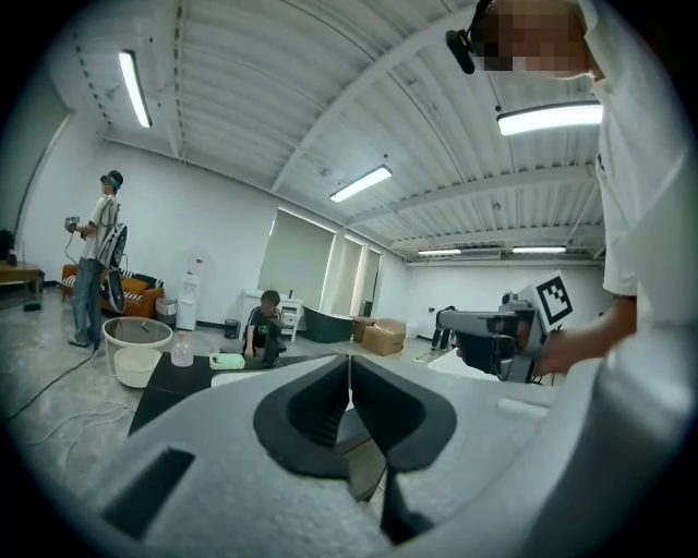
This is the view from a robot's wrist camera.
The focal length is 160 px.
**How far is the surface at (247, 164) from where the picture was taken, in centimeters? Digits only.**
229.5

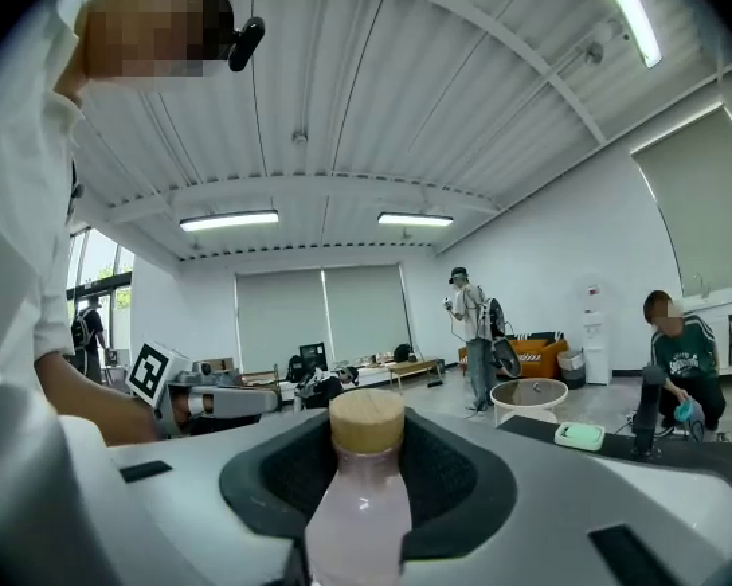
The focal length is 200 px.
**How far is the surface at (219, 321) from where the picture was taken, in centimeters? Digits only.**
339.6

